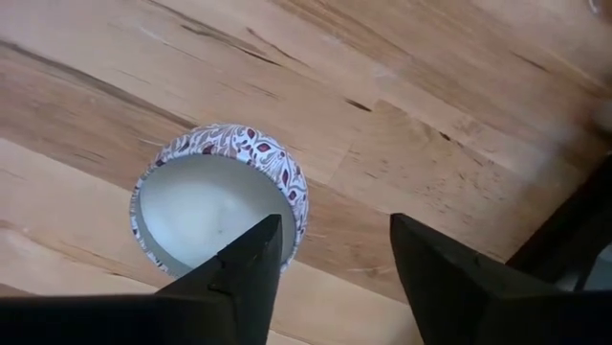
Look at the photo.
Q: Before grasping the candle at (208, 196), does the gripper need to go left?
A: yep
